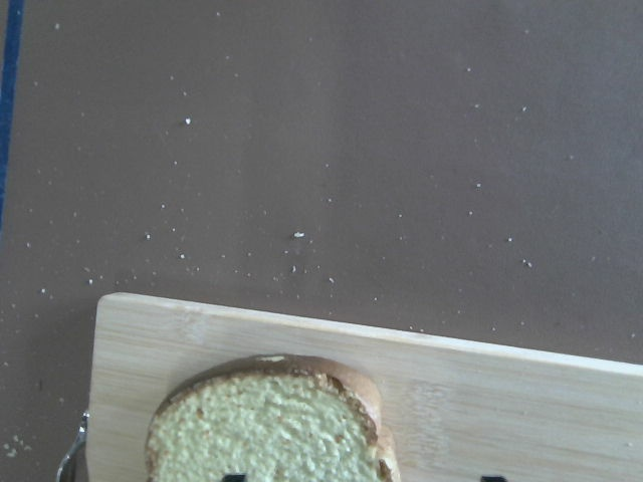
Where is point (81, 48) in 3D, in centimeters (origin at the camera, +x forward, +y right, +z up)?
(24.6, -12.8, 10.1)

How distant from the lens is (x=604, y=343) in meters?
0.202

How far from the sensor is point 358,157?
0.220m

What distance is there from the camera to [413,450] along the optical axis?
203 mm

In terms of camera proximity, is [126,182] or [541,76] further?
[126,182]

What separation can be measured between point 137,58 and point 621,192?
0.240 meters

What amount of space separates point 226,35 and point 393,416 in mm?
197

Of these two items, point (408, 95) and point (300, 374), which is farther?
point (408, 95)

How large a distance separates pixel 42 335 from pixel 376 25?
9.38 inches

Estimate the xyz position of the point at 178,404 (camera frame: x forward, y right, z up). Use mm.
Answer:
(198, -62, -70)

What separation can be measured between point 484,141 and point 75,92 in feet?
0.692

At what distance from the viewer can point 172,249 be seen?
0.239 metres

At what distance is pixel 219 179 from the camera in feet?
0.766

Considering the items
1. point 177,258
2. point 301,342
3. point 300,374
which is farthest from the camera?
point 177,258

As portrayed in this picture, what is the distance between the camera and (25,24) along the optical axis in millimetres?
252

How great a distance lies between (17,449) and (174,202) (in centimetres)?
16.8

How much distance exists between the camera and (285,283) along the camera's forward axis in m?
0.228

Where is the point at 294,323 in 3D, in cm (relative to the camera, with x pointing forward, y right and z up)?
(21.2, -1.3, -3.8)

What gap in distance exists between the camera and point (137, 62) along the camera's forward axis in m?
0.240

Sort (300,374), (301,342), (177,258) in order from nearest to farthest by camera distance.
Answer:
1. (300,374)
2. (301,342)
3. (177,258)

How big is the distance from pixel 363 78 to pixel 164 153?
0.107m

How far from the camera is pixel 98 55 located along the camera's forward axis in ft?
0.801
